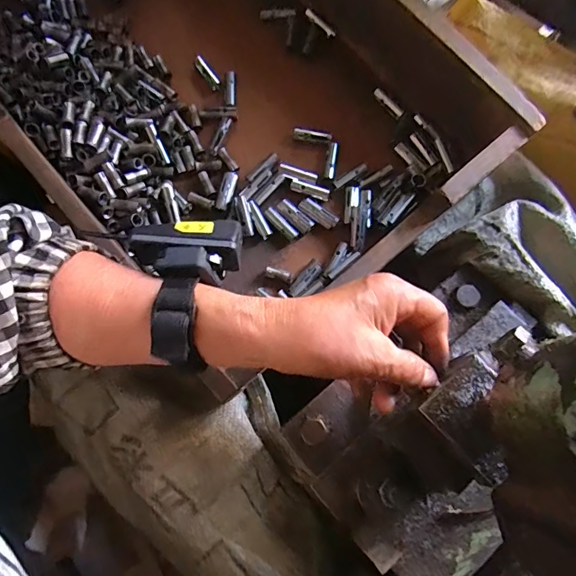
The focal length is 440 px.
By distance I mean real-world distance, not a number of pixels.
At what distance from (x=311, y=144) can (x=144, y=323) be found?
24.9 centimetres

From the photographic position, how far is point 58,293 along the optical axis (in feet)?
0.847

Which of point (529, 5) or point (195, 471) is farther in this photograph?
point (529, 5)

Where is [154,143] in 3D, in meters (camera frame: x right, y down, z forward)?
(-0.123, -0.133, 0.400)

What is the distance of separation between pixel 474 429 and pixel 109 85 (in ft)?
1.380

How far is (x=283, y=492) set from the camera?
34.9 centimetres

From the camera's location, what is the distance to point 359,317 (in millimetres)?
255

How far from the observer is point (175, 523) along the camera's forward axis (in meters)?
0.345

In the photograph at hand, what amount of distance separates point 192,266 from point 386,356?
0.425 feet

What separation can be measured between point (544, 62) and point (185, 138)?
0.406 meters

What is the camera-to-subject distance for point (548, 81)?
479 millimetres

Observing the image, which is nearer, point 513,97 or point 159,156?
point 513,97

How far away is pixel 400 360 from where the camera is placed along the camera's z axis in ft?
0.856

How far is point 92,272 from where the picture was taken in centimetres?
27.0

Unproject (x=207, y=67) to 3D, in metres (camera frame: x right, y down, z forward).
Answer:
(-0.080, -0.221, 0.437)

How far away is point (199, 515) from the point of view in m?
0.342

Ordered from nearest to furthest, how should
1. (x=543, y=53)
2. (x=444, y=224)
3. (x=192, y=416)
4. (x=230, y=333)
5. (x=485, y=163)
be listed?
(x=230, y=333) → (x=485, y=163) → (x=192, y=416) → (x=444, y=224) → (x=543, y=53)

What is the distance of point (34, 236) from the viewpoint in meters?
0.263

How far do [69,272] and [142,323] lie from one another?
0.054 meters

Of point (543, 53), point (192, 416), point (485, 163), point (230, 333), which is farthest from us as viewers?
point (543, 53)

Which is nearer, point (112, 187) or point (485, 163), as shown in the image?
point (485, 163)

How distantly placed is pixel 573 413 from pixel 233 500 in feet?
0.918

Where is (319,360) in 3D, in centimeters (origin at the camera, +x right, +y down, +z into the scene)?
(1.8, 4.2, 25.0)
